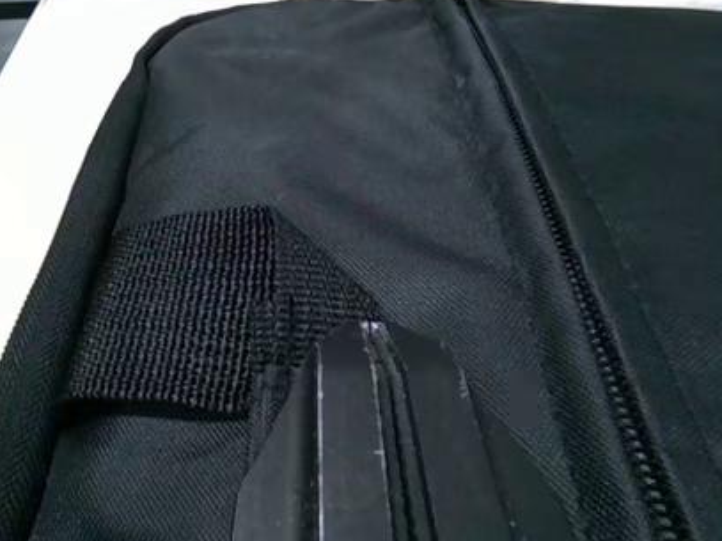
For this image, determine the depth of the strap handle at pixel x=197, y=313.
Answer: 11.4 cm
For this image, determine the depth of the surface at x=364, y=43.
Answer: 18.7 cm
For this image, determine the depth of the surface at x=196, y=94.
Answer: 17.3 cm
For this image, determine the depth of the surface at x=100, y=426.
Answer: 10.4 cm
